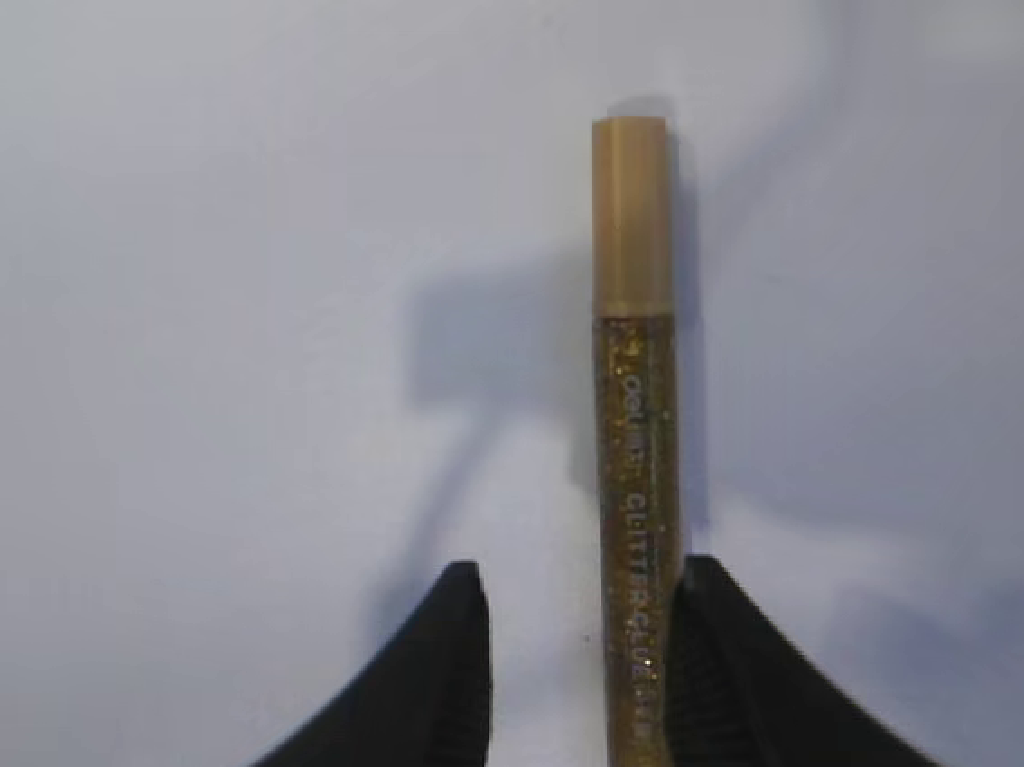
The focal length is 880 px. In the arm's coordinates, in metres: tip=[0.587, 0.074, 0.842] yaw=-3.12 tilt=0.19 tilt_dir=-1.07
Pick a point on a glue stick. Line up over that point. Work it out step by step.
Glue stick: at (631, 522)
Going straight down, the gripper lands at: (587, 485)
Error right in the picture ≈ 0.008 m
Error up in the picture ≈ -0.005 m
Picture right, in the arm's axes = (cos(yaw), sin(yaw)) = (cos(-3.12), sin(-3.12)) = (-1.000, -0.022)
Picture up, in the arm's axes = (-sin(yaw), cos(yaw)) = (0.022, -1.000)
Move = error right × picture right + error up × picture up = 0.008 × (-1.000, -0.022) + (-0.005) × (0.022, -1.000) = (-0.008, 0.005) m
New position = tip + move = (0.587, 0.074) + (-0.008, 0.005) = (0.579, 0.079) m
Length of the move = √((-0.008)² + 0.005²) = 0.009 m
Lined up already (within 0.02 m)? 0.009 < 0.02, so yes
